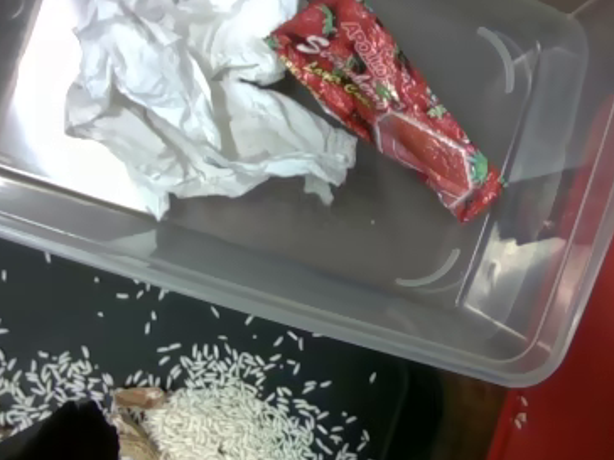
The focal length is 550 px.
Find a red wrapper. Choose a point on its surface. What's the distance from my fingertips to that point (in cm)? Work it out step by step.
Where the fingertips would meet: pixel (371, 431), depth ≈ 9.5 cm
Red wrapper: pixel (336, 48), depth ≈ 27.2 cm
Forward = object depth − fingertip depth = 27.2 − 9.5 = 17.7 cm
Right of the fingertips ≈ -1.9 cm
Down from the fingertips ≈ -12.8 cm
Distance = √(forward² + right² + down²) = √(17.7² + (-1.9)² + (-12.8)²) = 21.9 cm
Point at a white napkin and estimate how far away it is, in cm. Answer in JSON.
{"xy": [204, 133], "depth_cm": 24.3}
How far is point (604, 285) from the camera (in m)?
0.31
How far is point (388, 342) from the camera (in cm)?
19.3
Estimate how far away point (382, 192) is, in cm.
29.1
